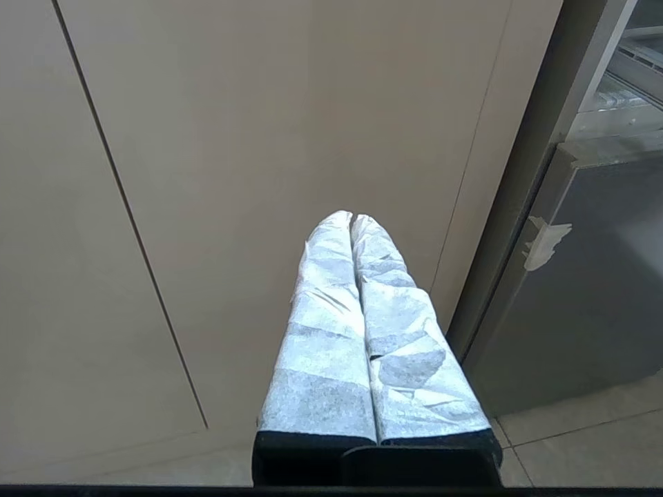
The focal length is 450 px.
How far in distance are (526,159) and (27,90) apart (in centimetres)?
66.2

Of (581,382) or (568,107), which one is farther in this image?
(581,382)

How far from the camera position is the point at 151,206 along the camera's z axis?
60.1 cm

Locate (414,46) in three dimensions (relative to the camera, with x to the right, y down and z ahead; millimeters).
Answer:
(97, -239, 537)

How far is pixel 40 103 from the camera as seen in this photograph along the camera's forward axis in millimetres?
475

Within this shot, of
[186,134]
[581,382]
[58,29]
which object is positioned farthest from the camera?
[581,382]

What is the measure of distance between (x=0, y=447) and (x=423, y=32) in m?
1.13

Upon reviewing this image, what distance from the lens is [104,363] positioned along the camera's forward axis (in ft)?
2.64

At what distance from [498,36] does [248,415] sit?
92.4cm

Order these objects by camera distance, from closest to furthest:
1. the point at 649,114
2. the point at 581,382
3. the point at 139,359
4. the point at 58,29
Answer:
1. the point at 58,29
2. the point at 649,114
3. the point at 139,359
4. the point at 581,382

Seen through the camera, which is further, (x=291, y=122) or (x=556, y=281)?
(x=556, y=281)

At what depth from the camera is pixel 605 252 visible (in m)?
0.75

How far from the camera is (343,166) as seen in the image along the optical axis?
0.63 meters

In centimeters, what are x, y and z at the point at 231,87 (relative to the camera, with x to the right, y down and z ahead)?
(-11.7, -18.6, 51.7)

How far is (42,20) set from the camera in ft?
1.39

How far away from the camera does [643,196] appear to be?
67.0 cm

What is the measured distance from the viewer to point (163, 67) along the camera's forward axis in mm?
483

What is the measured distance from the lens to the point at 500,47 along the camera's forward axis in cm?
56.8

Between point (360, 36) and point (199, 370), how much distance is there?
68.3 centimetres

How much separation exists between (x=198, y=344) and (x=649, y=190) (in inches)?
30.48

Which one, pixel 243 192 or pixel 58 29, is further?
pixel 243 192

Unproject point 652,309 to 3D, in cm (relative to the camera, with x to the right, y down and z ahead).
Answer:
(65.2, 12.5, 93.7)

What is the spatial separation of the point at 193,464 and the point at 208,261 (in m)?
0.68
